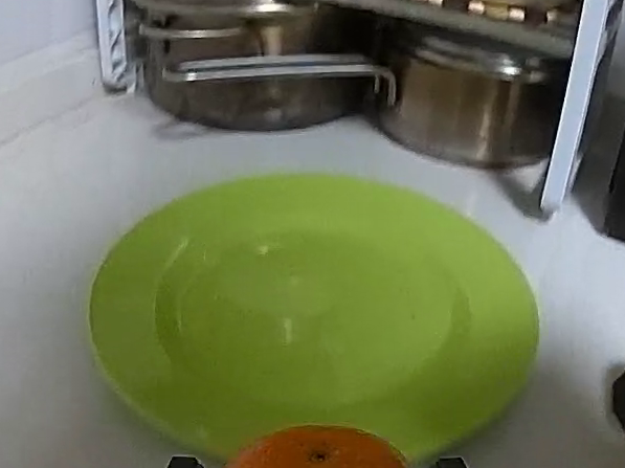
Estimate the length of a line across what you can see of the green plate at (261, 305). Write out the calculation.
Physical size ≈ 21.7 cm
Opposite edges: (89, 313), (537, 320)
Size in the image = √((537 − 89)² + (320 − 313)²) = 448 px
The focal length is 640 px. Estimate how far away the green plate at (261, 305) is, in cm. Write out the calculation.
Distance = focal length × physical size ÷ size in the image = 640 × 21.7 ÷ 448 = 31.0 cm
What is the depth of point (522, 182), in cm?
45.4
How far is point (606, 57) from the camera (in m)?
0.392
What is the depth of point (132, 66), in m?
0.537
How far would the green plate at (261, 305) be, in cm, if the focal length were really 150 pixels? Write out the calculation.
Distance = focal length × physical size ÷ size in the image = 150 × 21.7 ÷ 448 = 7.3 cm
